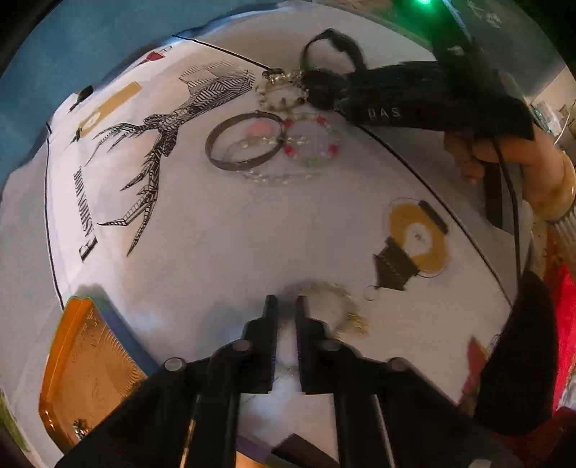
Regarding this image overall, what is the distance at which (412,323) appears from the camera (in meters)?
0.12

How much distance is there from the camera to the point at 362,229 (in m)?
0.14

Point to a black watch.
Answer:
(328, 77)

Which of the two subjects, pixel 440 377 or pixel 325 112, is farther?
pixel 325 112

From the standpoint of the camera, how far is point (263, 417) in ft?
0.35

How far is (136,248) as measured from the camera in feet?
0.45

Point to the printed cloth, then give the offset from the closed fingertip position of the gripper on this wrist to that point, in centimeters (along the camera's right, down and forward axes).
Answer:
(216, 223), offset (-4.6, -4.8, 1.1)

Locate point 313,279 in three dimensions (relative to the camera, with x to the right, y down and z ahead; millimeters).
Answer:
(16, 21, 133)

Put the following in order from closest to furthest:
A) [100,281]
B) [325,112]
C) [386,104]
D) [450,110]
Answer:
[450,110], [386,104], [100,281], [325,112]

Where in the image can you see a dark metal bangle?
(245,146)

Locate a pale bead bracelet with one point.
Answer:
(342, 299)

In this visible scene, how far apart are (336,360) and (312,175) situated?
0.12 m

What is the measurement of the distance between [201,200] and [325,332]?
118 millimetres

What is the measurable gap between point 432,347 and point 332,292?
88 mm

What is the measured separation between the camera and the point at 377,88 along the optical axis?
0.358 feet

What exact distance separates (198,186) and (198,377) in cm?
12.8

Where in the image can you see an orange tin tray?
(90,367)

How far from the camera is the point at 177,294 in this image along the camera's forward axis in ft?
0.42

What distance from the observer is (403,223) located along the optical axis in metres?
0.14

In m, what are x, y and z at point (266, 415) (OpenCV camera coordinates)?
(-0.012, 0.107, 0.108)

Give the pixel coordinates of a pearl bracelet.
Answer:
[281, 95]

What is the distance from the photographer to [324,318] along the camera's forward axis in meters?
0.13

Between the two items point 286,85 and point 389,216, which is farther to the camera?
point 286,85
